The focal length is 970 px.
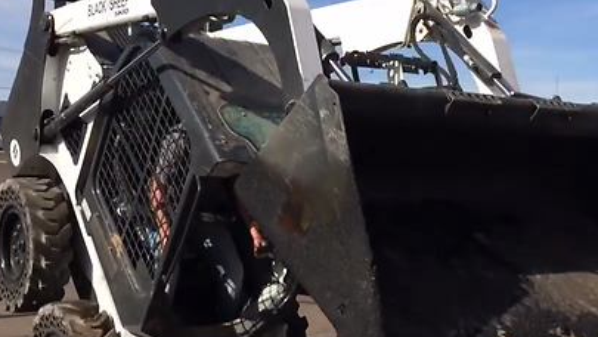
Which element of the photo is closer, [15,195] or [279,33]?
[279,33]

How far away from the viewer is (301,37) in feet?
14.0

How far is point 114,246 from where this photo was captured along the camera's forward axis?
18.4ft

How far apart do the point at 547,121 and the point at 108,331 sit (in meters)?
2.73

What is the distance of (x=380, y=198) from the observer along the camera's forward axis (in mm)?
4371

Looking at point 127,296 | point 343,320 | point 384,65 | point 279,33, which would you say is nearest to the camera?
point 343,320

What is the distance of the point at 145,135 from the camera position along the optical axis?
5.42m

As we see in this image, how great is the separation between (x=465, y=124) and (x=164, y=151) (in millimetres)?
1775

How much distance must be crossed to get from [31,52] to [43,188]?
0.99 metres

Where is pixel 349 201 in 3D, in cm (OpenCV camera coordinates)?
(19, 12, 358)

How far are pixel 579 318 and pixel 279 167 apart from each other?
143cm

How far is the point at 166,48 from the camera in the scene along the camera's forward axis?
5221 mm

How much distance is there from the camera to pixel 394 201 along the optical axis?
14.5ft

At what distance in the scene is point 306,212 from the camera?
3.70 metres

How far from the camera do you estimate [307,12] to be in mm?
4343

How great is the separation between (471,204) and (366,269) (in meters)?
1.25

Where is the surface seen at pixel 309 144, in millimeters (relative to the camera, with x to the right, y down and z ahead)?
(39, -94, 3718)

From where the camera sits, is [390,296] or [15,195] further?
[15,195]

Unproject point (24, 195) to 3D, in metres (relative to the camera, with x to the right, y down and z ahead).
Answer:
(-1.74, 0.17, 6.06)

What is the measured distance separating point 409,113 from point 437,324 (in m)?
0.88

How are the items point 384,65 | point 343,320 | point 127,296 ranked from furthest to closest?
1. point 384,65
2. point 127,296
3. point 343,320

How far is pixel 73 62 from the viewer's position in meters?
6.24

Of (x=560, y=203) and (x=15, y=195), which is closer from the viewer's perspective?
(x=560, y=203)
